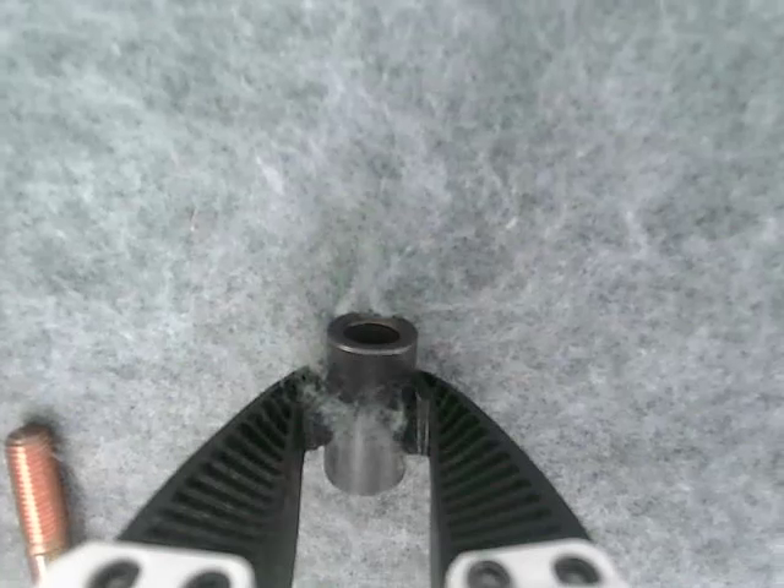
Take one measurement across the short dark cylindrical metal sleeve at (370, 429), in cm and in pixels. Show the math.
Actual span ≈ 3.5 cm
Edge pixels: (369, 494), (372, 315)
Span in the image = √((372 − 369)² + (494 − 315)²) = 179 px
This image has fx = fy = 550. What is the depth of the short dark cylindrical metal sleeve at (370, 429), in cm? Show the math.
Distance from the camera = focal length × actual span / span in the image = 550 × 3.5 / 179 = 10.8 cm
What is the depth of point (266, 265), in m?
0.113
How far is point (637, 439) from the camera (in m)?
0.124
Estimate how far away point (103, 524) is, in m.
0.137
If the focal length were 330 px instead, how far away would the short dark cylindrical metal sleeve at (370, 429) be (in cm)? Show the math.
Distance from the camera = focal length × actual span / span in the image = 330 × 3.5 / 179 = 6.5 cm
